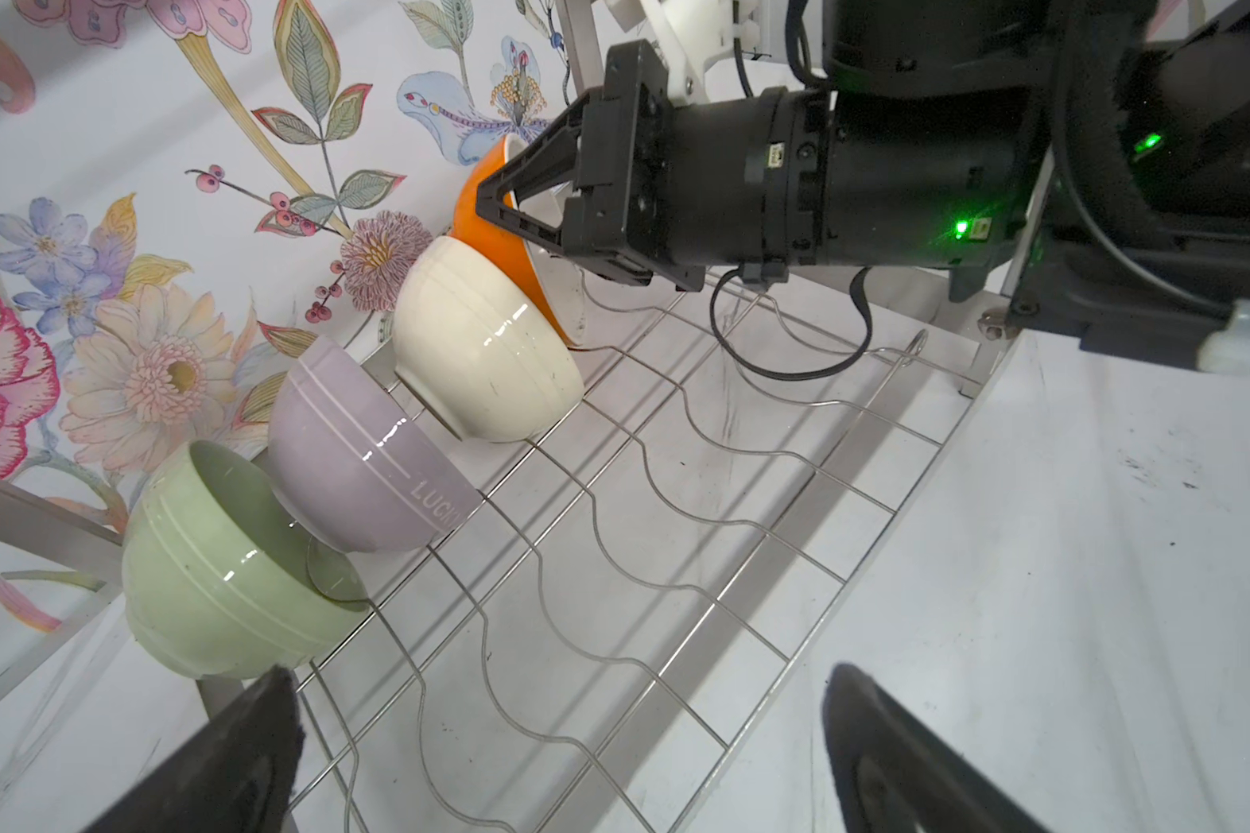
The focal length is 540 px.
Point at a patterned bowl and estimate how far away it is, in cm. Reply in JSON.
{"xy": [244, 597], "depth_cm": 20.9}
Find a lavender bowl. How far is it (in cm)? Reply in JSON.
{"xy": [371, 488], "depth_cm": 22.9}
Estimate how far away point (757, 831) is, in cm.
21.6
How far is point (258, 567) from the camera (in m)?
0.210
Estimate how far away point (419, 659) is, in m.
0.295
